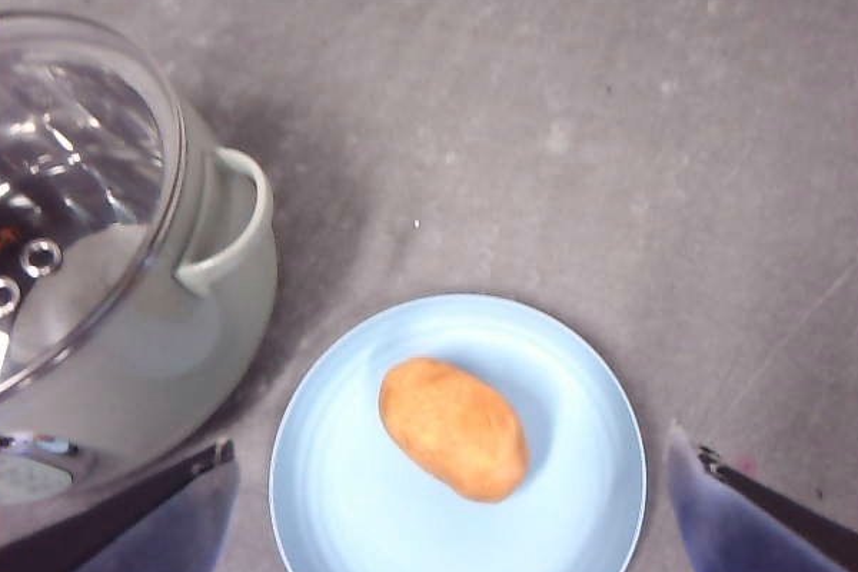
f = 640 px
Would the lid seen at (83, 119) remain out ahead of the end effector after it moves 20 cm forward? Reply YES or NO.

YES

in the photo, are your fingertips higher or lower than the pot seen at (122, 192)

lower

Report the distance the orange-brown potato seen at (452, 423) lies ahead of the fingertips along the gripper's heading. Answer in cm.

approximately 16.3 cm

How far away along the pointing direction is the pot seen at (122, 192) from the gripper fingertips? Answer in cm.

approximately 31.1 cm

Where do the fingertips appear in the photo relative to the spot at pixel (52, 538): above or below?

above

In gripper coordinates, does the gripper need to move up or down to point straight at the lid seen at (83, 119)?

up

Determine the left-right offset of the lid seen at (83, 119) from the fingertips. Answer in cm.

left by 22.4 cm

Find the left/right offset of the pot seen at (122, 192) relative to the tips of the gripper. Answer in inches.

left by 8.5 in

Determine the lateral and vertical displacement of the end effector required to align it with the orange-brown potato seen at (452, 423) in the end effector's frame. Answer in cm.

left by 0.1 cm; down by 8.4 cm

